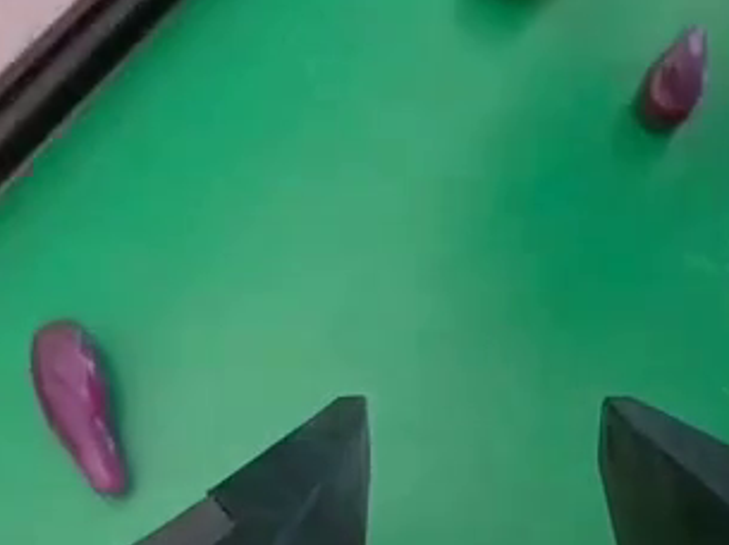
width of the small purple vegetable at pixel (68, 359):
2.0 cm
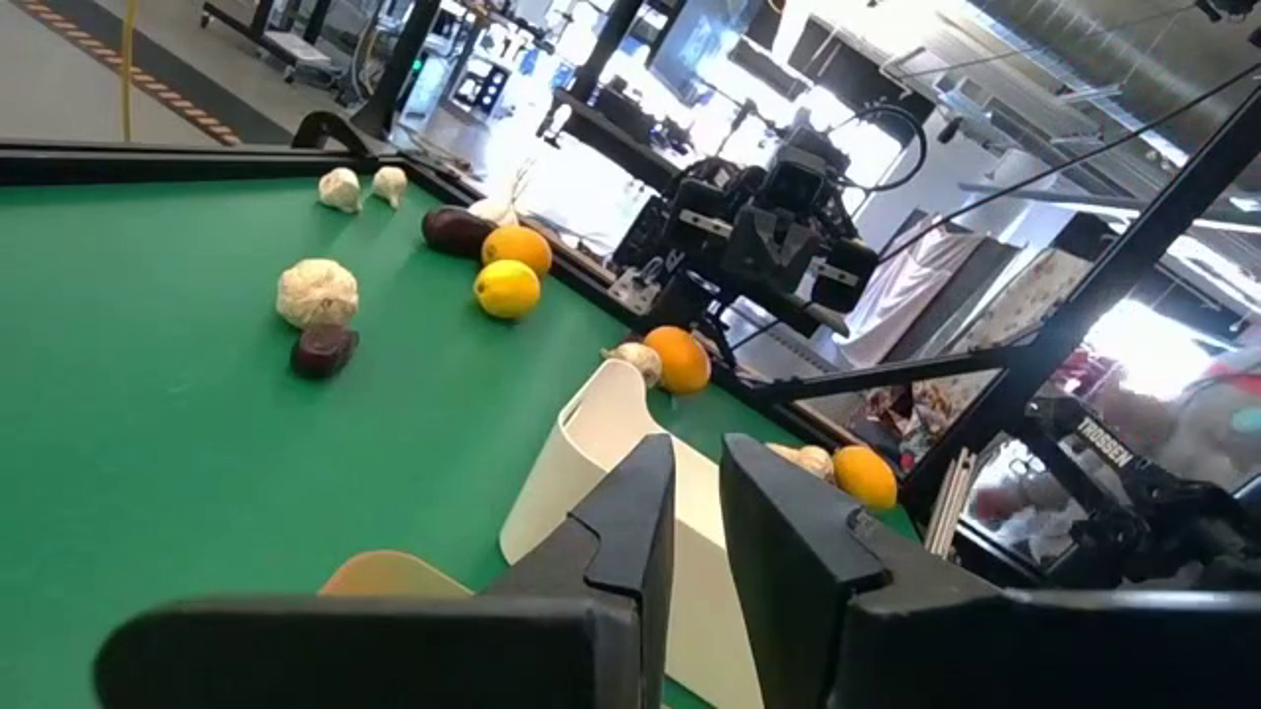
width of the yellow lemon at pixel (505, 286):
5.4 cm
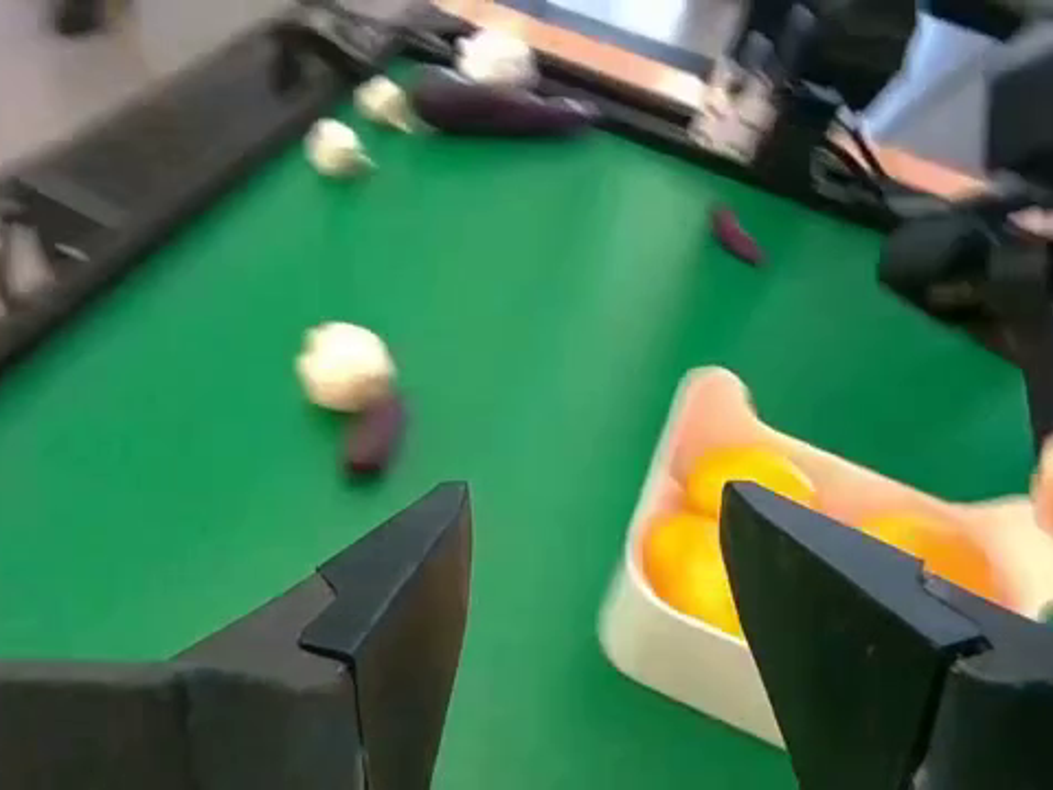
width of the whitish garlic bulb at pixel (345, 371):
4.6 cm
